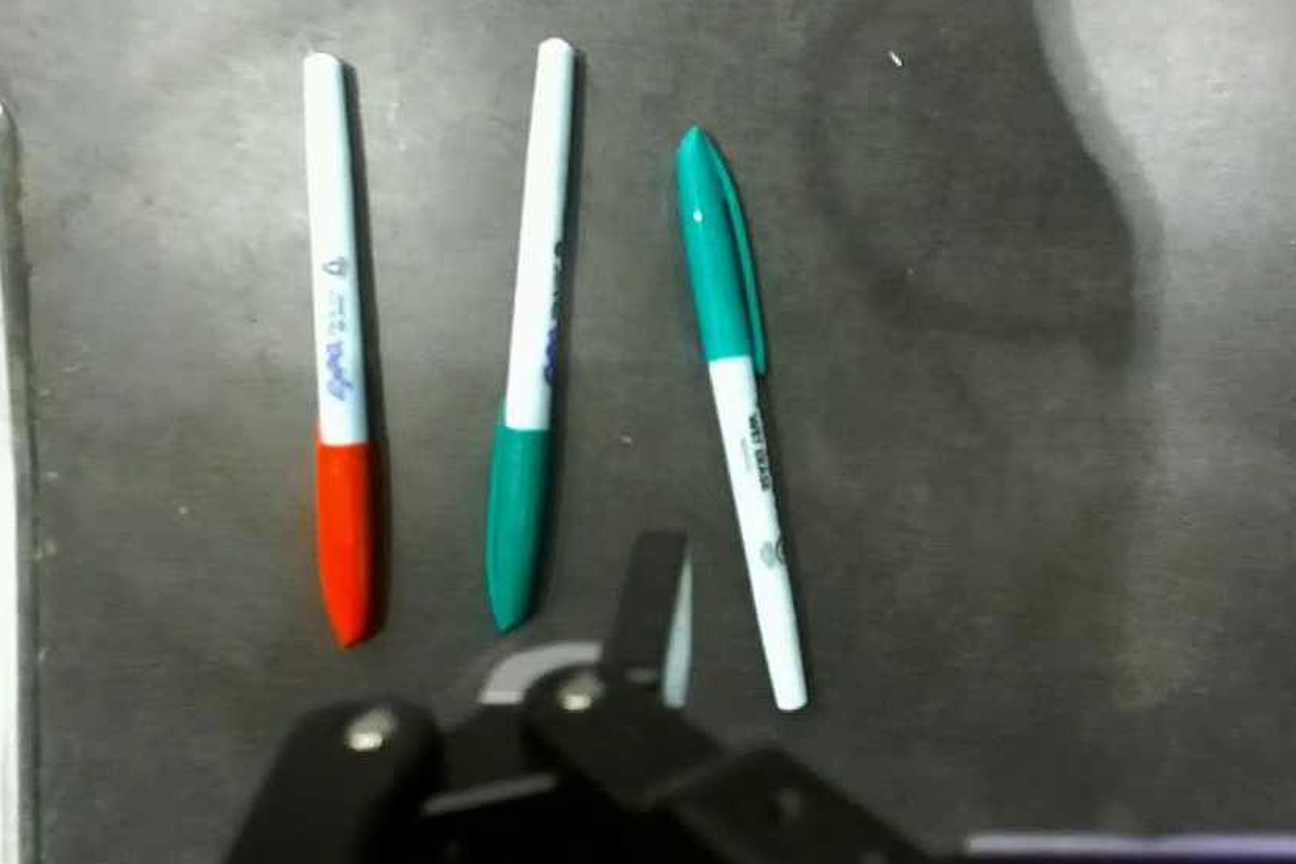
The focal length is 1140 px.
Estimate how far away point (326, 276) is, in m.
0.272
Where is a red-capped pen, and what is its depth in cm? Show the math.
Location: (326, 98)
Edge pixels: (329, 56), (348, 646)
Apparent size = sqrt((348 - 329)^2 + (646 - 56)^2) = 590 px
True size ≈ 14.3 cm
Depth = focal length * true size / apparent size = 1140 * 14.3 / 590 = 27.6 cm
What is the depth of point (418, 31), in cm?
27.1
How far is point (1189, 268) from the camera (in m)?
0.275
